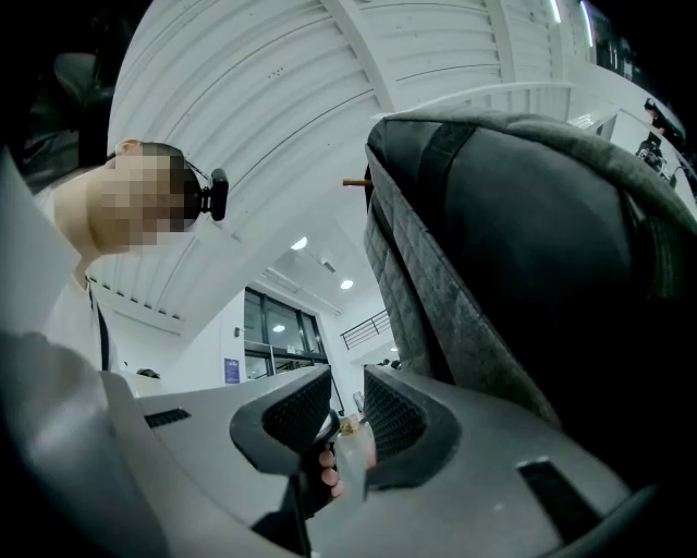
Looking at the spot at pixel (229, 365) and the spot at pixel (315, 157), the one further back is the spot at pixel (229, 365).
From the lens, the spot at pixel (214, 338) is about 2.55 m away.
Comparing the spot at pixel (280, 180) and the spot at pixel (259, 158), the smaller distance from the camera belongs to the spot at pixel (259, 158).
